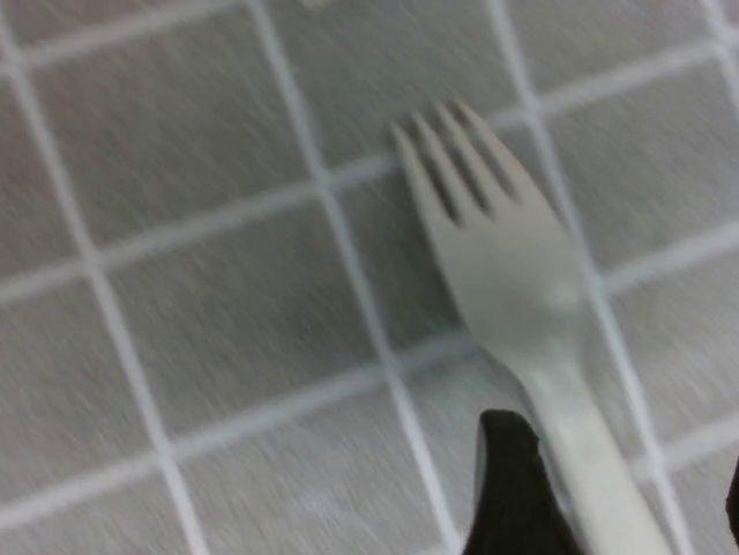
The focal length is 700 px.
**Estimate the camera's range to the grey fork located at x=522, y=303.
(A) 75 millimetres
(B) 153 millimetres**
(B) 153 millimetres

**Please report the distance between the lens and the spot at pixel x=432, y=380.
(A) 43 millimetres
(B) 150 millimetres
(C) 99 millimetres
(D) 65 millimetres**
(B) 150 millimetres

**How far is the grey fork located at x=522, y=303 from the spot at pixel x=306, y=238?
(A) 107 millimetres
(B) 49 millimetres**
(B) 49 millimetres

**Let me know whether the spot at pixel x=89, y=320 is farther from the camera than 90 millimetres.
(A) No
(B) Yes**
(B) Yes

**So how far away from us is the spot at pixel x=715, y=238 in this picture?
(A) 108 millimetres
(B) 162 millimetres**
(B) 162 millimetres

**Where along the depth axis is the spot at pixel x=94, y=308, counting from the camera?
(A) 139 millimetres
(B) 294 millimetres
(C) 66 millimetres**
(A) 139 millimetres

